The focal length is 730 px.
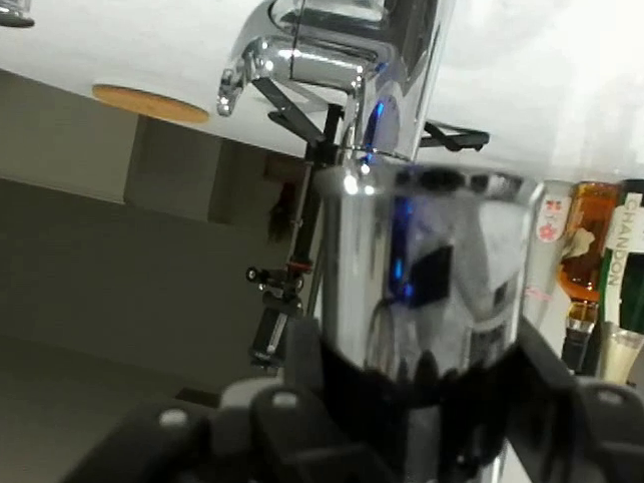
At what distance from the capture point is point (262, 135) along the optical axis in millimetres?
1333

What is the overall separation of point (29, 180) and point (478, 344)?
6019 millimetres

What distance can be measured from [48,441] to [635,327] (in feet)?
16.635

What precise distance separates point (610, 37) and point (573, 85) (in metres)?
0.128

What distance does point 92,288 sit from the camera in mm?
7555

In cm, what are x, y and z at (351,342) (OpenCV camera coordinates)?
(0.6, 2.0, 14.4)

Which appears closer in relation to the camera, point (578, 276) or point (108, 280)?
point (578, 276)

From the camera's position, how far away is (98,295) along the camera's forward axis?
7.565 meters

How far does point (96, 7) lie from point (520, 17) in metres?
0.371

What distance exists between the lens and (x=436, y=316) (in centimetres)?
13.7

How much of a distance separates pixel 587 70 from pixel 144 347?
7.499m

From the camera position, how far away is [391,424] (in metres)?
0.140

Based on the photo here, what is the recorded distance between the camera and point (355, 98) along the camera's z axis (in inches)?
14.17

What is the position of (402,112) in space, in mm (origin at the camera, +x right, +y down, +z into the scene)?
(37, -60, 350)

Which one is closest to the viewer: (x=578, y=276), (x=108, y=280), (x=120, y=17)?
(x=120, y=17)

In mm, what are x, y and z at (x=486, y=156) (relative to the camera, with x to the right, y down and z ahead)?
(228, -118, 1059)

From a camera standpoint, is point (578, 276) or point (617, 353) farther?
point (578, 276)

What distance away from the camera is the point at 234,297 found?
769.1cm

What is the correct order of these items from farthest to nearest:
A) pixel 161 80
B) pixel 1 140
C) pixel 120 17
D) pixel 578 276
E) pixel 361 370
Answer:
pixel 1 140, pixel 578 276, pixel 161 80, pixel 120 17, pixel 361 370

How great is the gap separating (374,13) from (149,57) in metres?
0.532

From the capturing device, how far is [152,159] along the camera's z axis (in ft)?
22.871

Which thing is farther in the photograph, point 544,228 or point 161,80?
point 544,228

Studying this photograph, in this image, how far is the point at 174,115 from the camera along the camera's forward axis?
1214 millimetres
